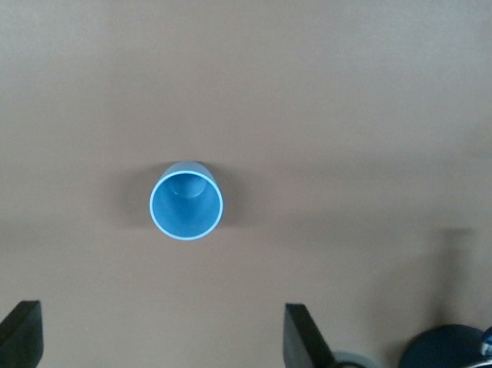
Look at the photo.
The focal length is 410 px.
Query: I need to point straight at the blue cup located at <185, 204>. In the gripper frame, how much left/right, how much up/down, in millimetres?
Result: 3 right; 34 down
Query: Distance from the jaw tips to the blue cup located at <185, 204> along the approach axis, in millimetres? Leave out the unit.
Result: 364
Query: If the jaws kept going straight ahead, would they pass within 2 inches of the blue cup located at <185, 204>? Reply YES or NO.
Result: YES
